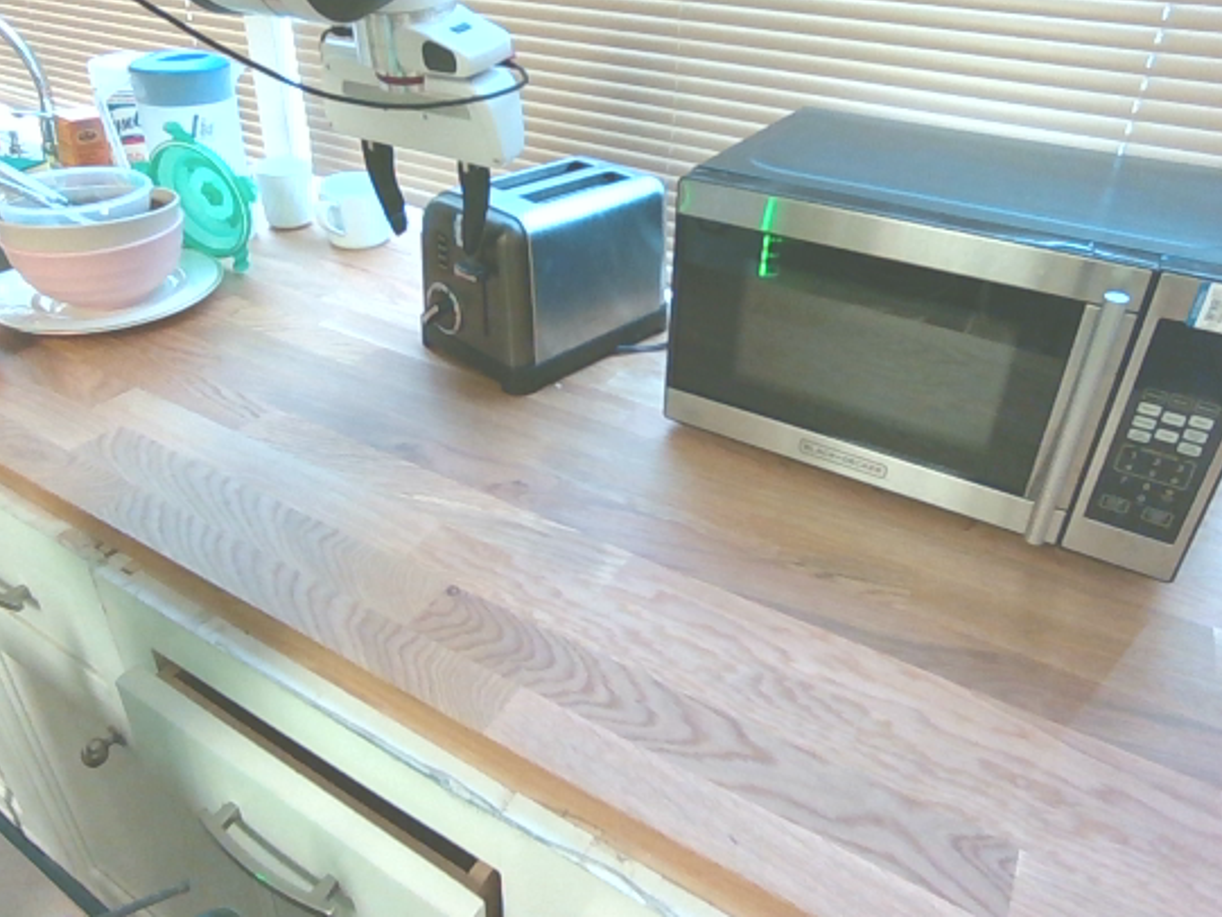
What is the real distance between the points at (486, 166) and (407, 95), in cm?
8.7
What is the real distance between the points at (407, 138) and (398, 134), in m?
0.010
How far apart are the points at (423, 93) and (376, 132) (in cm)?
7.4
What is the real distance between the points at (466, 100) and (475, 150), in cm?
4.1
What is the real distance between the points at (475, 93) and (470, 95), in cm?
1.2
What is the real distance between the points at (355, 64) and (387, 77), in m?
0.048
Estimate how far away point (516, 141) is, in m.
0.747
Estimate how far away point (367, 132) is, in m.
0.810
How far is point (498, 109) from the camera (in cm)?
72.0
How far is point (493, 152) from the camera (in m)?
0.743
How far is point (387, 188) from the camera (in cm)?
84.5
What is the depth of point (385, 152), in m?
0.821
